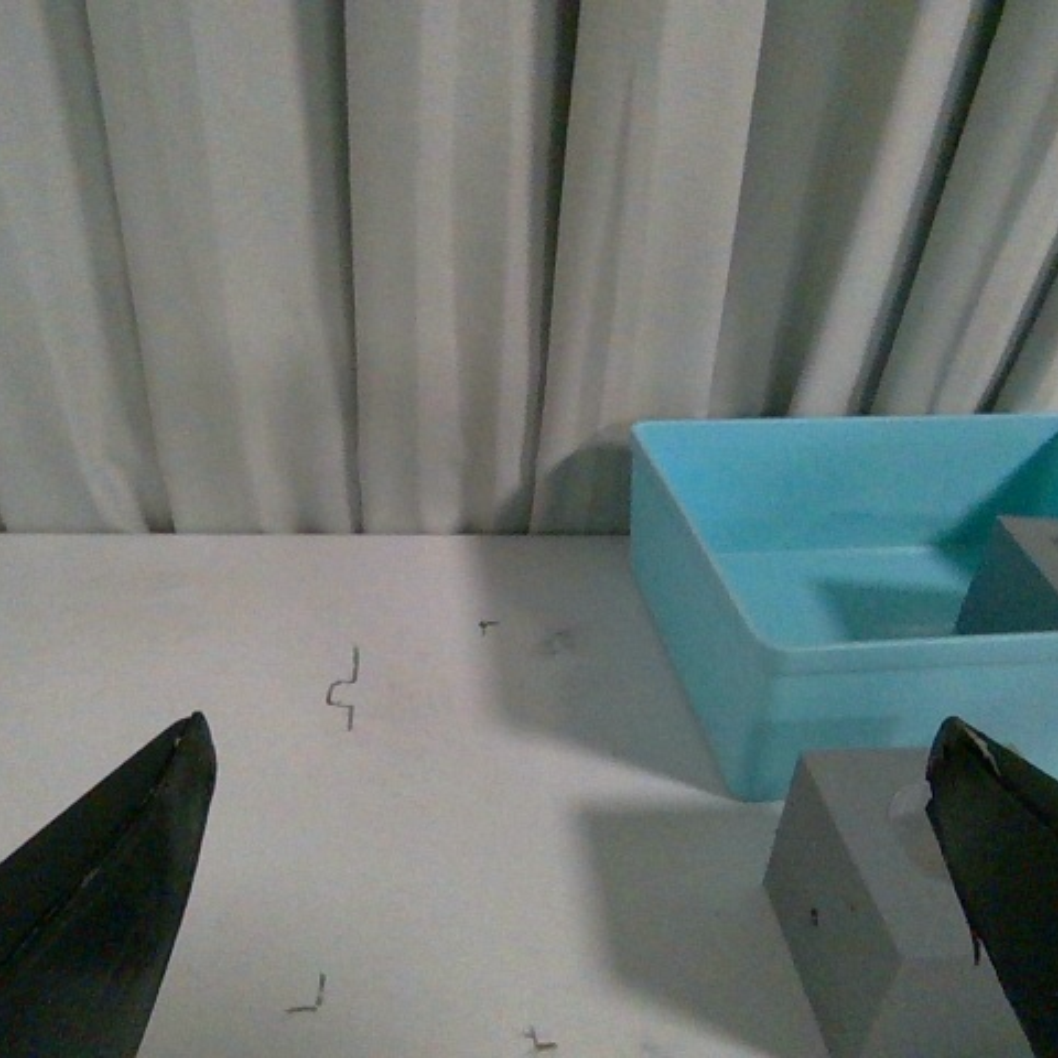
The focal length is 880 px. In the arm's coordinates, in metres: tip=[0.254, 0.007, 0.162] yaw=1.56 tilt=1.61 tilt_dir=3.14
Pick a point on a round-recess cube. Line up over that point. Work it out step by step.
Round-recess cube: at (860, 893)
Going straight down, the gripper lands: below the image
Gap right in the image ~ 0.129 m
Gap up in the image ~ 0.127 m
Image right, in the arm's axes = (cos(yaw), sin(yaw)) = (cos(1.56), sin(1.56)) = (0.011, 1.000)
Image up, in the arm's axes = (-sin(yaw), cos(yaw)) = (-1.000, 0.011)
Move = gap right * image right + gap up * image up = 0.129 * (0.011, 1.000) + 0.127 * (-1.000, 0.011) = (-0.126, 0.130) m
Target = tip + move = (0.254, 0.007) + (-0.126, 0.130) = (0.128, 0.137) m
Distance to move = sqrt((-0.126)**2 + 0.130**2) = 0.181 m
Already lined up (within 0.02 m)? 0.181 >= 0.02, so no
